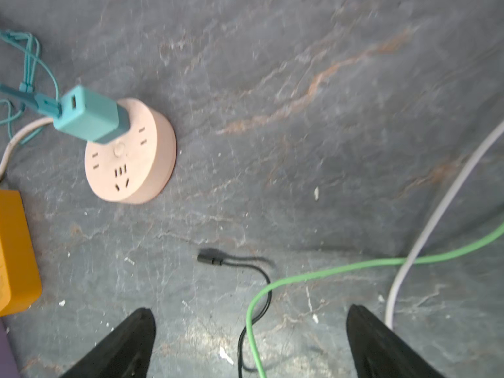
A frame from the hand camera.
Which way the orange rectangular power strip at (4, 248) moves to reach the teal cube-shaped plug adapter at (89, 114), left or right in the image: right.
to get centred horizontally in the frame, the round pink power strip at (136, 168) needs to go right.
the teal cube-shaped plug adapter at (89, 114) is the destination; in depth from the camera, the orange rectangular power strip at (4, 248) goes closer
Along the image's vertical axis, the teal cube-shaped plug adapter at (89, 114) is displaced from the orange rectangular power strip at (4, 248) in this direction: up.
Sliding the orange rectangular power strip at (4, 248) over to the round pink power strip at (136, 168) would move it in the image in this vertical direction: up.
